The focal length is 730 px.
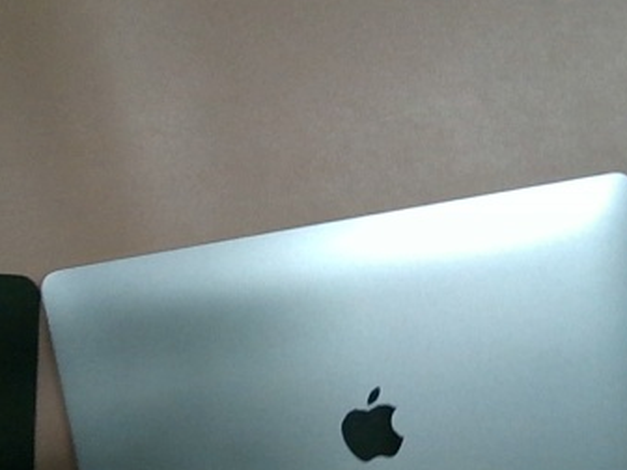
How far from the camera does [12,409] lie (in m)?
0.36

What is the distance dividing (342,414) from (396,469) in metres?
0.04

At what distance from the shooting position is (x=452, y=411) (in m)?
0.37

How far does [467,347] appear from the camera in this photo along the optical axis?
371mm

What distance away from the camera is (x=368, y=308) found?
1.208 feet

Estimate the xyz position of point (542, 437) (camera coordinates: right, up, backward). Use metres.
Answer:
(0.118, -0.105, -0.375)

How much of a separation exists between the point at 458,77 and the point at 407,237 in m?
0.08

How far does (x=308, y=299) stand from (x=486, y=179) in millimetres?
108

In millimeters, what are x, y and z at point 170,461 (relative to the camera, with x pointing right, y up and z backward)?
(-74, -118, -364)

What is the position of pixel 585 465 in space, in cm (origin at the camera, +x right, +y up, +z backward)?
(14.1, -12.0, -37.6)

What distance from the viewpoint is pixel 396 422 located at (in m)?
0.37

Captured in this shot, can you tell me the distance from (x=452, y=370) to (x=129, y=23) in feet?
0.79

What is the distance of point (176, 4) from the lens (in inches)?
14.38

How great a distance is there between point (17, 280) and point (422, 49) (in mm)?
236

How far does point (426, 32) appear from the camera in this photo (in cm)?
37.2

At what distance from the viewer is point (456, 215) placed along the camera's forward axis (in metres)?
0.37

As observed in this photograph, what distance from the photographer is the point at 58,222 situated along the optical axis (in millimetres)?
364

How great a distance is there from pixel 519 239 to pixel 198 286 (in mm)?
164
